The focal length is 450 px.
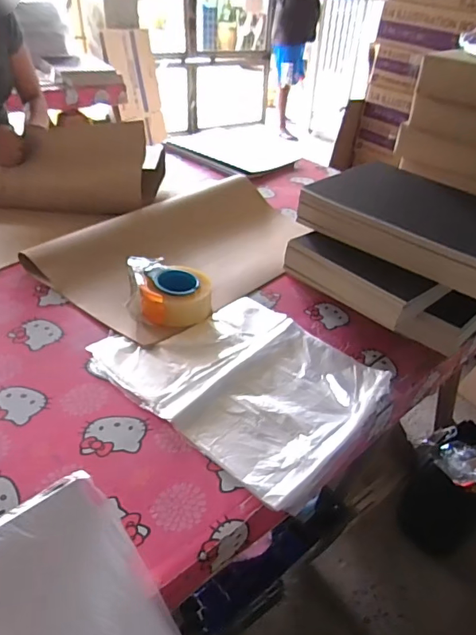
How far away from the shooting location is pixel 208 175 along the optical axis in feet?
4.80

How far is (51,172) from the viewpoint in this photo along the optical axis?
1189 millimetres

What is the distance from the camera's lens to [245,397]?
67.4 centimetres

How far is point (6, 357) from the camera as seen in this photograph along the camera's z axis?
2.399ft

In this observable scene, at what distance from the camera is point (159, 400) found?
2.151ft

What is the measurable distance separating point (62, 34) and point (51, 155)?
5.425ft

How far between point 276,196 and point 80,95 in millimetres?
1367

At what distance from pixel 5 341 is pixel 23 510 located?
43.1 cm

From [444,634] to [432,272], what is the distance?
1.03 m

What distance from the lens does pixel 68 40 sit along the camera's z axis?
254.1cm

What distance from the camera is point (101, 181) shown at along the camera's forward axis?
116.9cm

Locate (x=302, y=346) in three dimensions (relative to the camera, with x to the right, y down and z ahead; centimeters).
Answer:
(11.3, 5.8, 78.9)

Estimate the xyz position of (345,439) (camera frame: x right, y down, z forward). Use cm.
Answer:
(15.1, 17.5, 61.0)

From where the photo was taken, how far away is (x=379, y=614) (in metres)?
1.16

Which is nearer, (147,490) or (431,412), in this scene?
(147,490)

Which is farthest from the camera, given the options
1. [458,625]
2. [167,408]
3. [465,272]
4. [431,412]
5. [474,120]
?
[431,412]

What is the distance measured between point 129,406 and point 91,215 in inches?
25.80

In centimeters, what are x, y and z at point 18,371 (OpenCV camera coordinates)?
(-34.3, 9.1, 70.6)

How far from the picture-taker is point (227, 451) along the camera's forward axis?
0.59 meters

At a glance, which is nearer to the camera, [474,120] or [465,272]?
[465,272]

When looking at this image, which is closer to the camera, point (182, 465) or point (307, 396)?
point (182, 465)

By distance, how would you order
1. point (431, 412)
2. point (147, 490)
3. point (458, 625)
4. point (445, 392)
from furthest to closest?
point (431, 412)
point (445, 392)
point (458, 625)
point (147, 490)

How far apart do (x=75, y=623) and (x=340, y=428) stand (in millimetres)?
410
